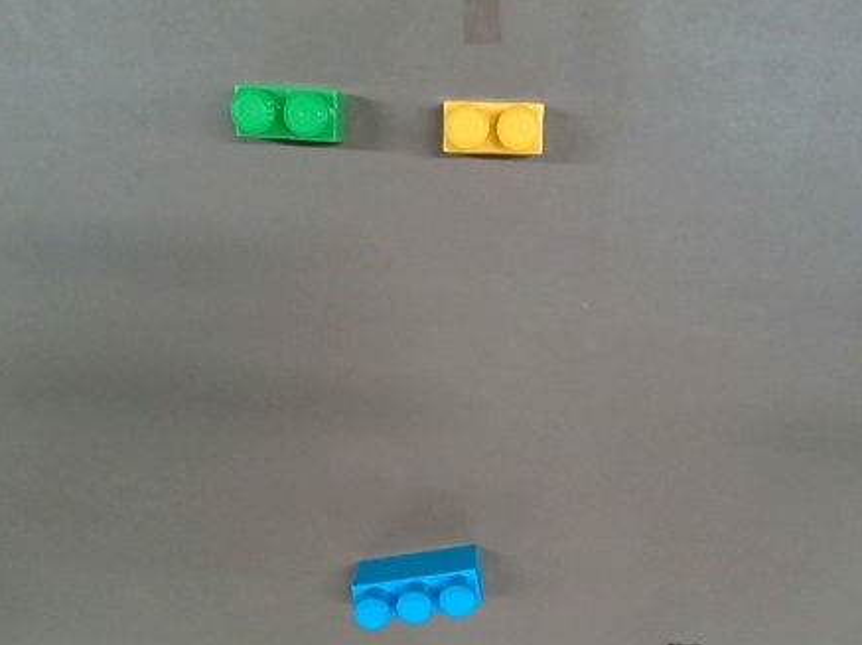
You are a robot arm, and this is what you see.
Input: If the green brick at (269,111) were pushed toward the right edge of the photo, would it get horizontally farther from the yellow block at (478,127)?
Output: no
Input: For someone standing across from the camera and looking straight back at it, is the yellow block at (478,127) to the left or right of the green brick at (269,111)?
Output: left
